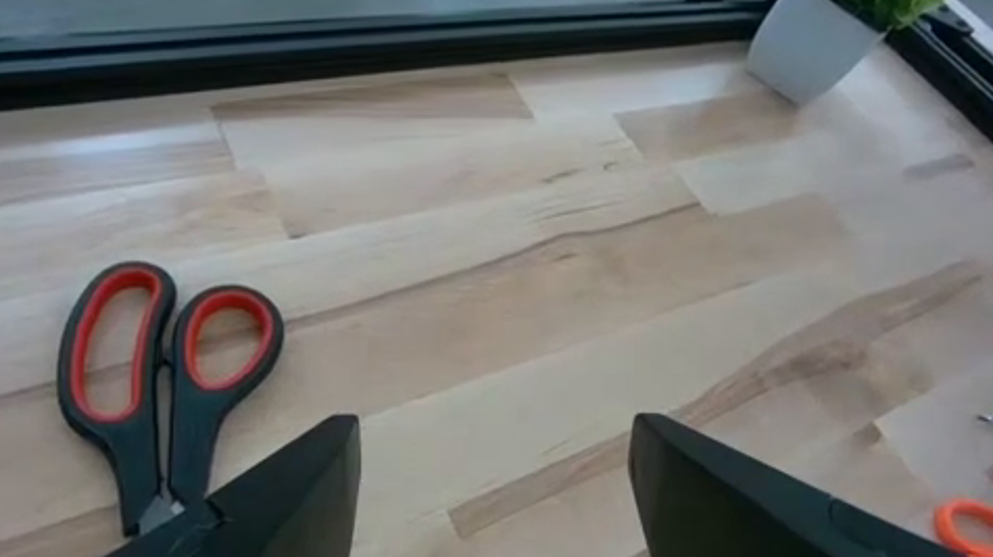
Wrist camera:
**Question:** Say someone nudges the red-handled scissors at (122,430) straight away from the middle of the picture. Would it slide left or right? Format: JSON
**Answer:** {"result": "left"}

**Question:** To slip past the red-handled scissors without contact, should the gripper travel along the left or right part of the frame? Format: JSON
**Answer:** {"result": "right"}

